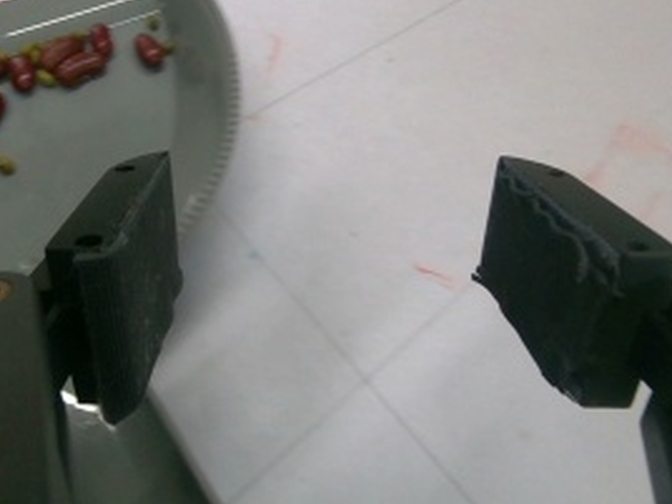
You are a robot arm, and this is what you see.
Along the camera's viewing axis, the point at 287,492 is 13.8 cm out.
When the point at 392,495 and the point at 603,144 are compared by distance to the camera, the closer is the point at 392,495.
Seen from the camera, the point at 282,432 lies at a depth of 14.5 cm.
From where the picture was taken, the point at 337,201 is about 18.0 cm away.
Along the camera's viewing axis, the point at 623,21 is 25.2 cm out.
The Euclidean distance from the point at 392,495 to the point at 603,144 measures 15.4 cm.
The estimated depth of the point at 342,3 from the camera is 22.3 cm.
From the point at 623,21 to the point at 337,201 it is 17.2 cm.
